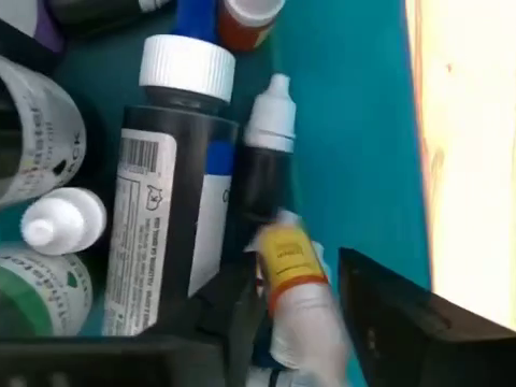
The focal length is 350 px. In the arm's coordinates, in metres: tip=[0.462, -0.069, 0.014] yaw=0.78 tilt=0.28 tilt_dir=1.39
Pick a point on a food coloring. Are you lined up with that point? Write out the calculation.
Food coloring: pixel (286, 263)
Spot straight below the gripper: (294, 258)
Offset right in the picture ~ -0.006 m
Offset up in the picture ~ 0.004 m
Picture right, in the arm's axes = (cos(yaw), sin(yaw)) = (cos(0.78), sin(0.78)) = (0.711, 0.703)
Picture up, in the arm's axes = (-sin(yaw), cos(yaw)) = (-0.703, 0.711)
Move = offset right * picture right + offset up * picture up = -0.006 * (0.711, 0.703) + 0.004 * (-0.703, 0.711) = (-0.007, -0.001) m
Goal = tip + move = (0.462, -0.069) + (-0.007, -0.001) = (0.455, -0.070) m
Length of the move = sqrt((-0.007)**2 + (-0.001)**2) = 0.007 m
Lined up (within 0.02 m)? 0.007 < 0.02, so yes
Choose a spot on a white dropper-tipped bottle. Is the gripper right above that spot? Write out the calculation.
White dropper-tipped bottle: pixel (63, 219)
Spot straight below the gripper: (294, 258)
Offset right in the picture ~ -0.063 m
Offset up in the picture ~ 0.017 m
Picture right, in the arm's axes = (cos(yaw), sin(yaw)) = (cos(0.78), sin(0.78)) = (0.711, 0.703)
Picture up, in the arm's axes = (-sin(yaw), cos(yaw)) = (-0.703, 0.711)
Move = offset right * picture right + offset up * picture up = -0.063 * (0.711, 0.703) + 0.017 * (-0.703, 0.711) = (-0.057, -0.032) m
Goal = tip + move = (0.462, -0.069) + (-0.057, -0.032) = (0.405, -0.101) m
Length of the move = sqrt((-0.057)**2 + (-0.032)**2) = 0.065 m
Lined up (within 0.02 m)? 0.065 >= 0.02, so no
